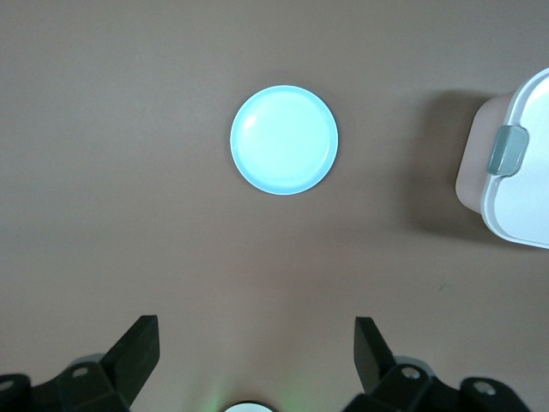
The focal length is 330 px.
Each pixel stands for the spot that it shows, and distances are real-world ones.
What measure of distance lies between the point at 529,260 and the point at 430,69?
0.404m

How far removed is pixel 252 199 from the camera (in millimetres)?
615

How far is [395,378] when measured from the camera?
4.02 inches

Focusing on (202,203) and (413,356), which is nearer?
(202,203)

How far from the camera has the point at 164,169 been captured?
608 mm

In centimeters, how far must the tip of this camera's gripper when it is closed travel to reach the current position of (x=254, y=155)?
45.5

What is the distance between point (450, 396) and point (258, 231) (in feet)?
1.754

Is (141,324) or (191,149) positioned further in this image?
(191,149)

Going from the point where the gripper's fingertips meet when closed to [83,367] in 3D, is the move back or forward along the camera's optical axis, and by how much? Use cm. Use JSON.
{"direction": "back", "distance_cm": 5.9}

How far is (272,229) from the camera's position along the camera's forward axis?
626 mm

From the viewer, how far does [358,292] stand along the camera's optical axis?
64.8 centimetres

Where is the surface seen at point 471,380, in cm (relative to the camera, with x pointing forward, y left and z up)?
(9.9, -5.8, -5.1)

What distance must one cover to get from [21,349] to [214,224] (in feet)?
1.657

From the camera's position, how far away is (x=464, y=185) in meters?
0.551

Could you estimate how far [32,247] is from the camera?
0.649m

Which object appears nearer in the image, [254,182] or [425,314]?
[254,182]

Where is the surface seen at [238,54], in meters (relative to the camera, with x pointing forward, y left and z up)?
(0.563, 0.067, 0.264)

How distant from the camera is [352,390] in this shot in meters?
0.696

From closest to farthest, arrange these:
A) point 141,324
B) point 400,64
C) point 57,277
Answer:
point 141,324 < point 400,64 < point 57,277

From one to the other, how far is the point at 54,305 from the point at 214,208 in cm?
39.6

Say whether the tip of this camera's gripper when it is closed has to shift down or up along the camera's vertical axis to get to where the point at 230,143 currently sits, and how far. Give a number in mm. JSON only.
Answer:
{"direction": "up", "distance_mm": 177}

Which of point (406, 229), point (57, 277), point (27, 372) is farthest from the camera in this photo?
point (27, 372)

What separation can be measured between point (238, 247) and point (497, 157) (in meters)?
0.440

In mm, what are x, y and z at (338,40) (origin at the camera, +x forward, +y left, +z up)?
(553, -102, 283)

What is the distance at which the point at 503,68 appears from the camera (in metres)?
0.554

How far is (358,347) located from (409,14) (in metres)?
0.579

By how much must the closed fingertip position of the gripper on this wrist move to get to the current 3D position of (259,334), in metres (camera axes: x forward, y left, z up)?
(0.510, 0.026, -0.191)
